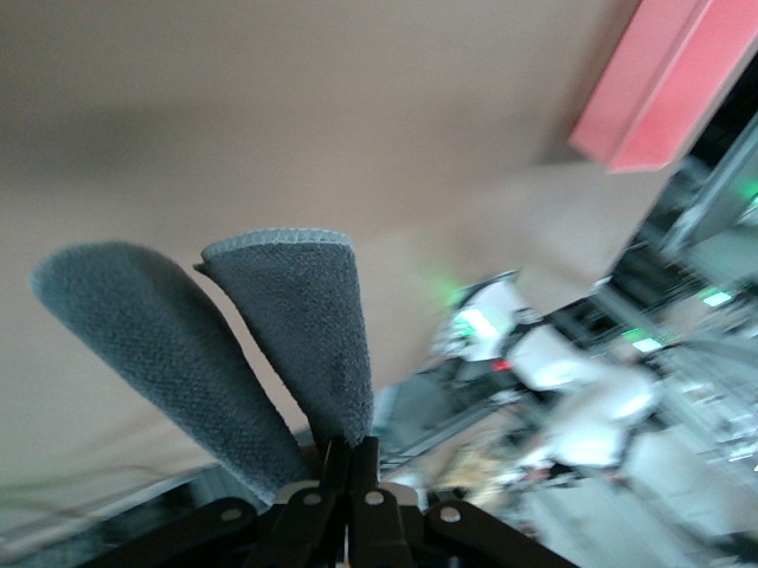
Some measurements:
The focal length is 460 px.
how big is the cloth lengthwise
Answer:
2.7 in.
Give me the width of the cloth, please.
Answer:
1.5 in.
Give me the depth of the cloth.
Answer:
6.0 in.
